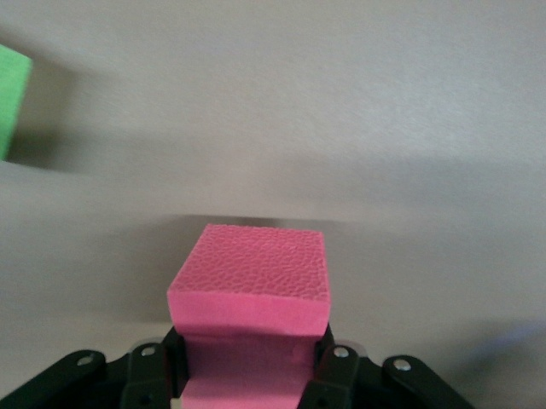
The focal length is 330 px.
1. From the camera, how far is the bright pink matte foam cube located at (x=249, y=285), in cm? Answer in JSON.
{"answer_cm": 12.3}
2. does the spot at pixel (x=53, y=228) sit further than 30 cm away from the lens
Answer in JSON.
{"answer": false}
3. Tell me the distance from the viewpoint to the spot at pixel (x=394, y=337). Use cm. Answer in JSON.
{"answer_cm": 24.4}
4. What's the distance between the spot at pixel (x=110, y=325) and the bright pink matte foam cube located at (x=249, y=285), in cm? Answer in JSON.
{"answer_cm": 14.6}
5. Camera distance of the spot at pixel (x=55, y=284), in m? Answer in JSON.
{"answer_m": 0.207}
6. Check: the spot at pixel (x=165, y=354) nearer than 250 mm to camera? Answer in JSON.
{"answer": true}
